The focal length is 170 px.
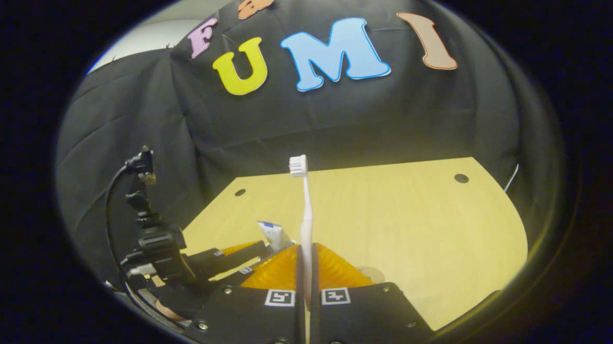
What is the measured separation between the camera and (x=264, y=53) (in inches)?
20.28

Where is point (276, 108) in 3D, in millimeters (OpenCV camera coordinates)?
(-128, -307, 654)

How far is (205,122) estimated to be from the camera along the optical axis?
32.30 inches

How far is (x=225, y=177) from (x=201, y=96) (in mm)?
614

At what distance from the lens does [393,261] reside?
237 mm

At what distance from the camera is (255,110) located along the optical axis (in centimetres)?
69.2

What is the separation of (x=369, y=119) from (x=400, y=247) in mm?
465

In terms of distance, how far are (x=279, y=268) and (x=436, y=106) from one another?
62.8cm

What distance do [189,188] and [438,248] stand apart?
3.910 ft

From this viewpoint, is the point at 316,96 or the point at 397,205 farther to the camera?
the point at 316,96

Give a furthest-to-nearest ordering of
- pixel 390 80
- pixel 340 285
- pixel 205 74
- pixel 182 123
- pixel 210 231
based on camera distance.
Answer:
pixel 182 123
pixel 205 74
pixel 210 231
pixel 390 80
pixel 340 285

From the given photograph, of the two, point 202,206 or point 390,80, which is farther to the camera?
point 202,206

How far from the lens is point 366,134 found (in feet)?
1.87

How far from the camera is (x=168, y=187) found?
748 mm

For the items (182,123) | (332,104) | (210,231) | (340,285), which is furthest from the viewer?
(182,123)

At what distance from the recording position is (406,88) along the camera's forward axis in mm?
407

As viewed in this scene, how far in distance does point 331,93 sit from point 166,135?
3.177 feet

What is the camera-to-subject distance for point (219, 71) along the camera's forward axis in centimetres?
61.7

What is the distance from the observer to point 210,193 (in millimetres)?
998

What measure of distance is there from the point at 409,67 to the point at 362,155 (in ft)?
1.38

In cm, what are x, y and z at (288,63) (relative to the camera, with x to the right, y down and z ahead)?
(-7.0, -47.7, 52.0)

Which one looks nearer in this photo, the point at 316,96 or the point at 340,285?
the point at 340,285

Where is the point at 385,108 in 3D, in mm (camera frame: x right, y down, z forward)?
(263, -245, 482)
